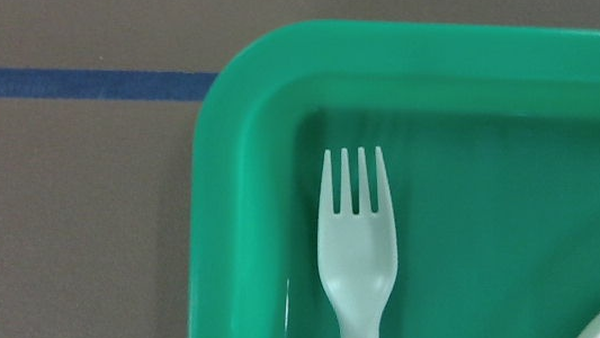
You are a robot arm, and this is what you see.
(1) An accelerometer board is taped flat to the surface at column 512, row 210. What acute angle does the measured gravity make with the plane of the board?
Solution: Approx. 90 deg.
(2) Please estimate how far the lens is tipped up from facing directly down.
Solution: Approx. 10 deg.
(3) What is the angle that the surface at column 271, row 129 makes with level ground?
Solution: Approx. 72 deg.
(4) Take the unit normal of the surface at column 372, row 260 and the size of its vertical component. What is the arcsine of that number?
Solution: Approx. 68 deg.
